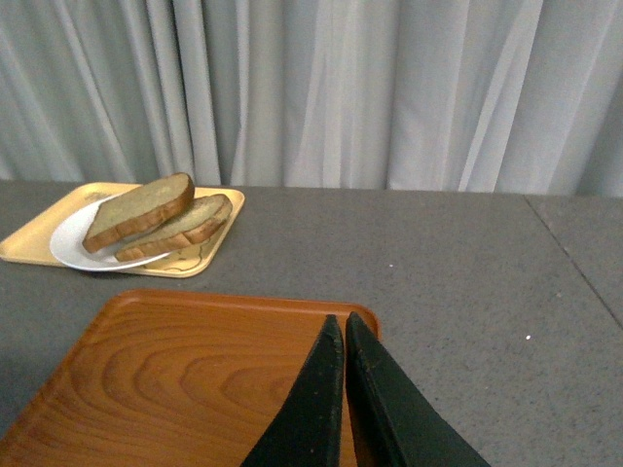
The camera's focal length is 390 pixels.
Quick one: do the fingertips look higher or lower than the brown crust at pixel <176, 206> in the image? lower
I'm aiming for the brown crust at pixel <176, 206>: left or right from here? left
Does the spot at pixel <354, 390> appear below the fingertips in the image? yes
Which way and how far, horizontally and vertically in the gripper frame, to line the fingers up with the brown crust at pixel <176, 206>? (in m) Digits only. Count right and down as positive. [-0.178, 0.138]
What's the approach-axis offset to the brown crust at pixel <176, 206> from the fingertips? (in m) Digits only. 0.362
